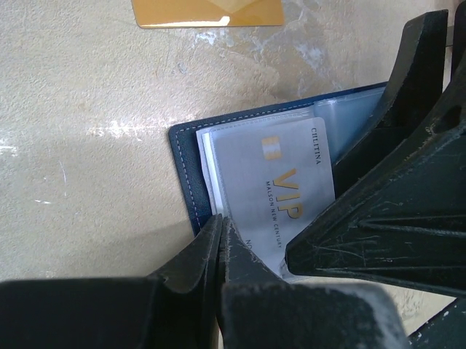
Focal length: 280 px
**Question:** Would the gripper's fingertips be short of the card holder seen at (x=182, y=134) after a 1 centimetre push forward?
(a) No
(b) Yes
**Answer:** (b) Yes

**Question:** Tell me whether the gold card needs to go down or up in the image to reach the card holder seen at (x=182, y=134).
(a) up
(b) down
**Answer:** (b) down

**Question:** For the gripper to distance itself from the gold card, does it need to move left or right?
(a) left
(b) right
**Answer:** (b) right

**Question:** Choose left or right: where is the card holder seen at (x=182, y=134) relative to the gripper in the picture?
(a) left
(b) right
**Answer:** (a) left

